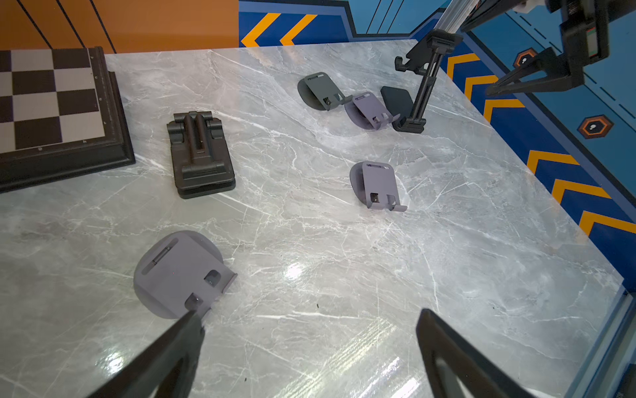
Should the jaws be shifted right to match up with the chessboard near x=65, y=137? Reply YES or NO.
NO.
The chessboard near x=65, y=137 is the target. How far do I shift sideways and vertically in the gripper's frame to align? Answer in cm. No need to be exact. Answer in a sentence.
The alignment correction needed for the chessboard near x=65, y=137 in the gripper's frame is 26 cm left and 3 cm up.
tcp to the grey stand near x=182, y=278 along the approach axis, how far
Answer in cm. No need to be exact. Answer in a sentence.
The axial distance from the jaws to the grey stand near x=182, y=278 is 10 cm.
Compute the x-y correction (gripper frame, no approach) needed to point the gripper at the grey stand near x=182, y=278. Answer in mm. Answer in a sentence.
Aligning the claw with the grey stand near x=182, y=278 in gripper coordinates takes 128 mm left and 81 mm down.
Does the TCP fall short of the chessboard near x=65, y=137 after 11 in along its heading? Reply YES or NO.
NO.
